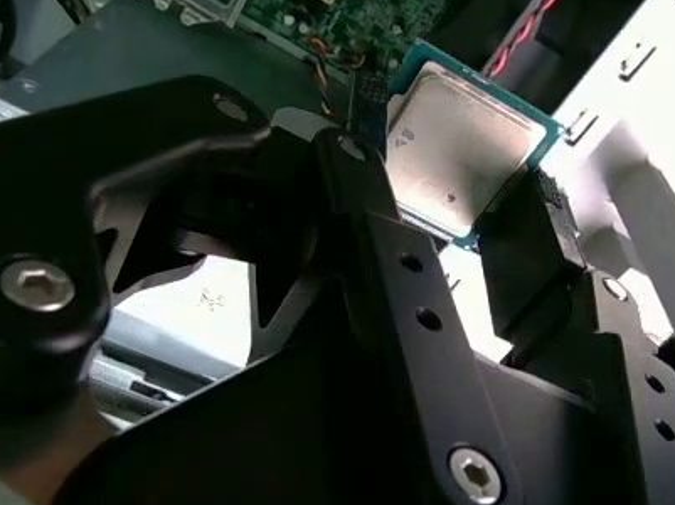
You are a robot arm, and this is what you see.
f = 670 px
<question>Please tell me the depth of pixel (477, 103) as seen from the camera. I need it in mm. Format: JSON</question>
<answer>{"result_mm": 142}</answer>
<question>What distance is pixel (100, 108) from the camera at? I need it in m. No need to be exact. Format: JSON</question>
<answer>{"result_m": 0.10}</answer>
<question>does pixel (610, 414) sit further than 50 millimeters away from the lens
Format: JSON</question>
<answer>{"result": true}</answer>
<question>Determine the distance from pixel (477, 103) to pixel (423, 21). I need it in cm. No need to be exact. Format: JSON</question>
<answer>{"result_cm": 20}</answer>
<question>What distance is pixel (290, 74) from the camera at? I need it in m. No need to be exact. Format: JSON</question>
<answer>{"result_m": 0.33}</answer>
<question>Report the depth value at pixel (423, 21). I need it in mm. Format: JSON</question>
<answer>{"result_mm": 323}</answer>
